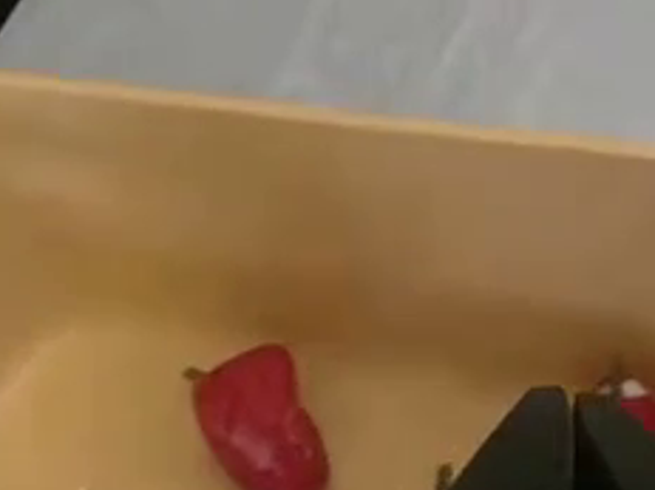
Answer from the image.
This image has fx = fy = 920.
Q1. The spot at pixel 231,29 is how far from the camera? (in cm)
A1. 31.1 cm

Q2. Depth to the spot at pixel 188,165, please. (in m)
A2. 0.187 m

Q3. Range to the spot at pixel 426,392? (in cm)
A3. 21.5 cm

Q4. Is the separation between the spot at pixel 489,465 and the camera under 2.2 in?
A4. no

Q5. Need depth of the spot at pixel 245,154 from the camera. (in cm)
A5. 17.9 cm

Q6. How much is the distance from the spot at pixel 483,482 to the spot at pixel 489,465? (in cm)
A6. 0.4 cm

